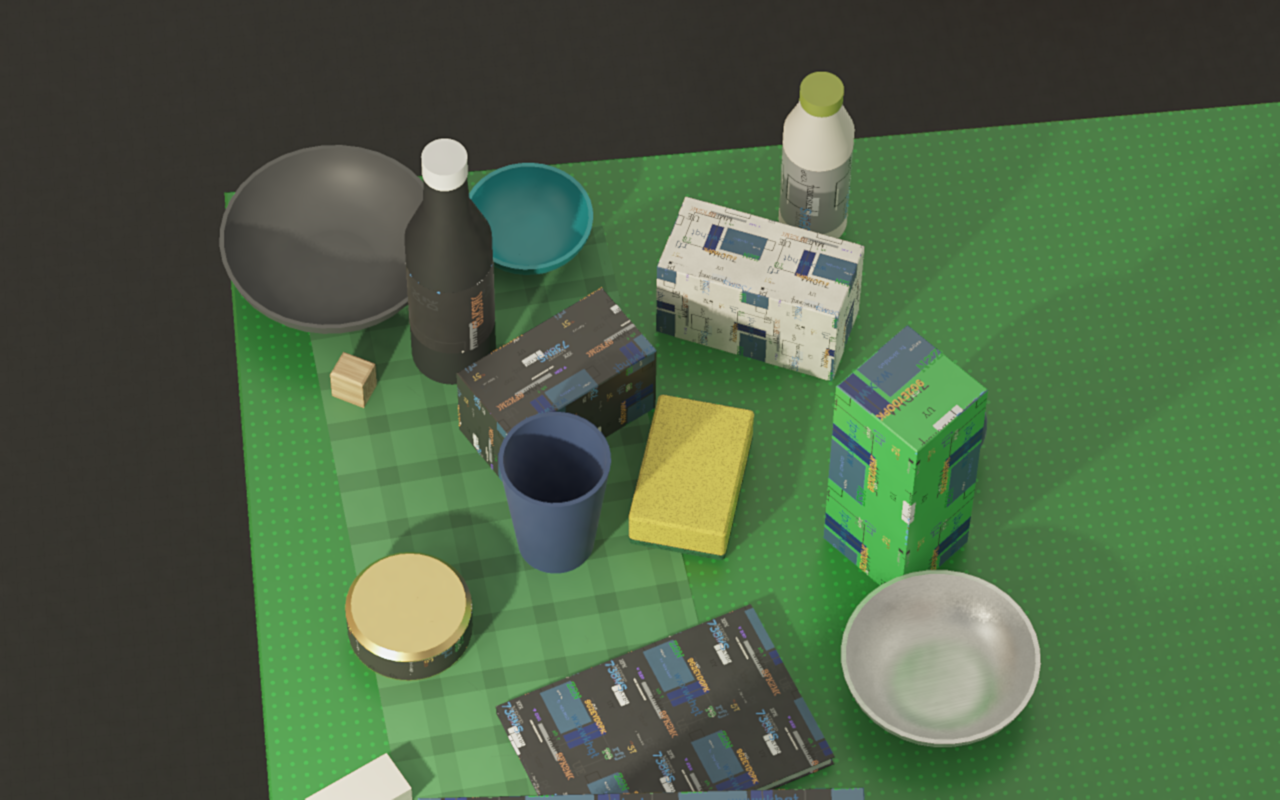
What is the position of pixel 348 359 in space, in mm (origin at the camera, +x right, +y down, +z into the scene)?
(-203, -28, 3089)

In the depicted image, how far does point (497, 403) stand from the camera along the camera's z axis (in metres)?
3.018

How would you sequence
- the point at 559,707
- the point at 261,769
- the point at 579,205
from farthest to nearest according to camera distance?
the point at 261,769, the point at 579,205, the point at 559,707

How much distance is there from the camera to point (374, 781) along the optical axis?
292.3 centimetres

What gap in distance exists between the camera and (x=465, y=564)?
9.955ft

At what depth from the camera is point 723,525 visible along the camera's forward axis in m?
3.013

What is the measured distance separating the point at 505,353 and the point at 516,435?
8.9 centimetres

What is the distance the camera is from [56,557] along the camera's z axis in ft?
12.574

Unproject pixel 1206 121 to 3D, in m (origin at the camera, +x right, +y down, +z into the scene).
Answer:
(0.415, -0.204, 3.244)

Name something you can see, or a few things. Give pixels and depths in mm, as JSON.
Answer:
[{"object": "block", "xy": [353, 379], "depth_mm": 3080}]

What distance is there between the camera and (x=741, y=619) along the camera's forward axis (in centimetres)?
300.0

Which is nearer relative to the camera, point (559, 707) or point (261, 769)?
point (559, 707)

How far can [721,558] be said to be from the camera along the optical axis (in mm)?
3035

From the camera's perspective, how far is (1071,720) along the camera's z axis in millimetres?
2973

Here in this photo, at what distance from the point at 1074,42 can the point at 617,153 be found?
17.59 inches

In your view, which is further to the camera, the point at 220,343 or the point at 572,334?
the point at 220,343

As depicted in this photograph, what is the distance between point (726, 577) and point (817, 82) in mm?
349

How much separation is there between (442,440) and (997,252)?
0.426 m
